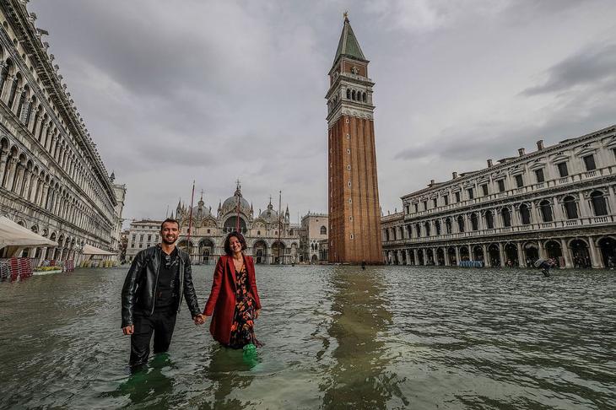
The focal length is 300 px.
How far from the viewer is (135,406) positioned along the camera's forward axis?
8.36 ft

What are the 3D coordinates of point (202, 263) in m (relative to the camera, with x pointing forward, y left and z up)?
(62.38, 21.55, -12.03)

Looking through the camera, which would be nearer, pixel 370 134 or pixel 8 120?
pixel 8 120

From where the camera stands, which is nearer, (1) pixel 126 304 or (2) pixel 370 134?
(1) pixel 126 304

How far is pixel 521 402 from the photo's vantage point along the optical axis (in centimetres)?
258

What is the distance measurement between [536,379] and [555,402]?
57 centimetres

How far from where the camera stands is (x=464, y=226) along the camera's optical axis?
37.5 meters

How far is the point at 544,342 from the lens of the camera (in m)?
4.34

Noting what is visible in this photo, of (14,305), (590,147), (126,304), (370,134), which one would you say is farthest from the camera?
(370,134)

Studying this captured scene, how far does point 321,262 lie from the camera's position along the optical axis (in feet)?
195

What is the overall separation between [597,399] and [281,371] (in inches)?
113

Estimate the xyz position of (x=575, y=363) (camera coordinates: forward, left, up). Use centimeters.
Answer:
(354, -312, -184)

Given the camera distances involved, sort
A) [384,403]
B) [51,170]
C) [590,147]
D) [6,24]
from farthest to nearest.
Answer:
[590,147], [51,170], [6,24], [384,403]

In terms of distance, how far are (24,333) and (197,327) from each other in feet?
8.39

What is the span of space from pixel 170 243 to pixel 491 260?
38850mm

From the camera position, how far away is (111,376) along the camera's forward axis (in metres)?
3.21

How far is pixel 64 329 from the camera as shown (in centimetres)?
510

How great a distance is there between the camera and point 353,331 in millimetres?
5051

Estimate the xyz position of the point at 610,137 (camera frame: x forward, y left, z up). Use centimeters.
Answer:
(2458, -2445, 549)

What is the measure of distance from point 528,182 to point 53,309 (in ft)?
121

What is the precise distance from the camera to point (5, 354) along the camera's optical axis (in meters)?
3.82

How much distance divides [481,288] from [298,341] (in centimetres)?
966
